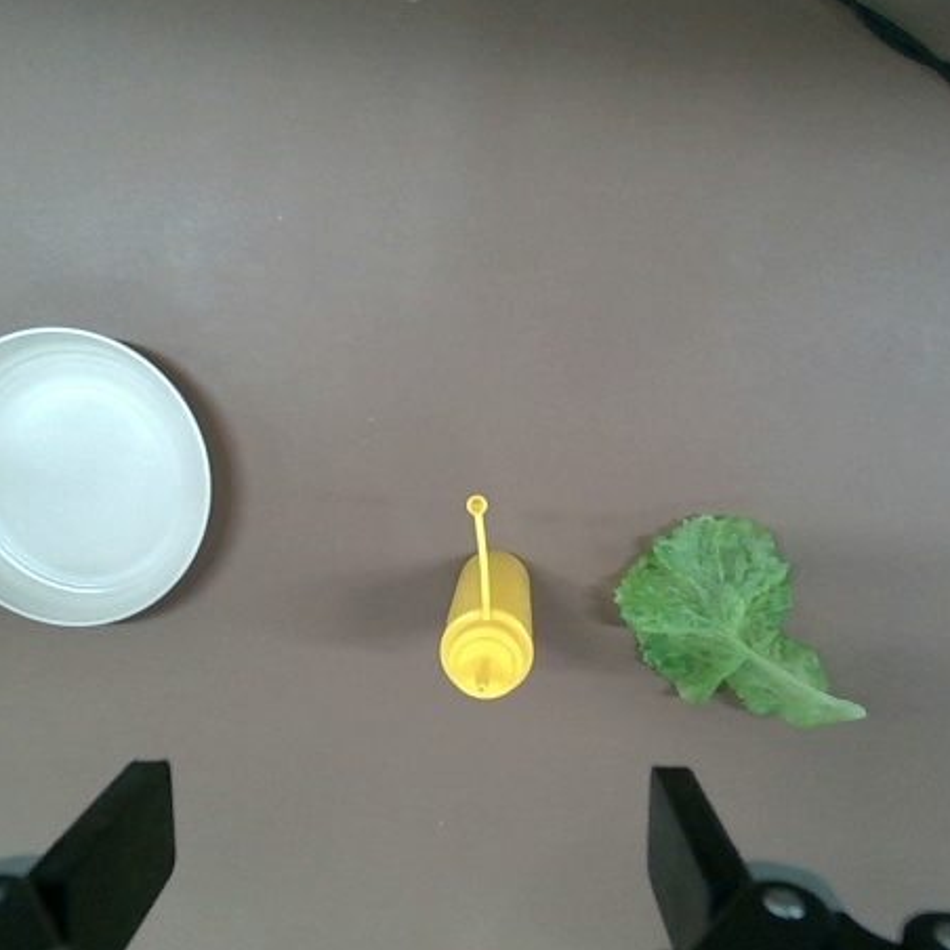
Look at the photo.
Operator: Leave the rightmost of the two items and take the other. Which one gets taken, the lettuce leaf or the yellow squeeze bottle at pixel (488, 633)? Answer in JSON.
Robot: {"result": "the yellow squeeze bottle"}
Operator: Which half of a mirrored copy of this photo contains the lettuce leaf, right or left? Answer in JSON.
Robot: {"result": "left"}
